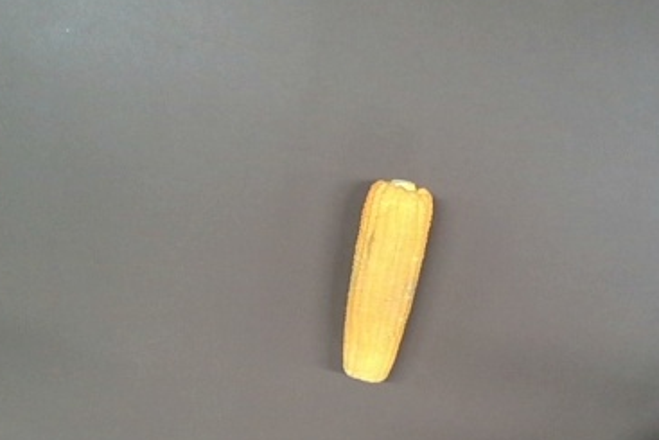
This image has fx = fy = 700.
The depth at the corn is 50.1 cm.
A gripper closing on the corn needs an opening of about 4.8 cm.
Taking its longest dimension, the corn measures about 15.7 cm.
